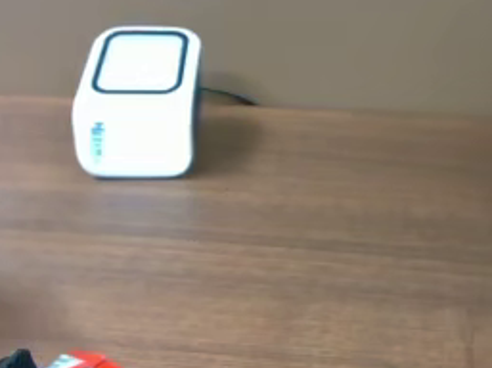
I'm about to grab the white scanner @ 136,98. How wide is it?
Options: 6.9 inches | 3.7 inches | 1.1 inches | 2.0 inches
3.7 inches
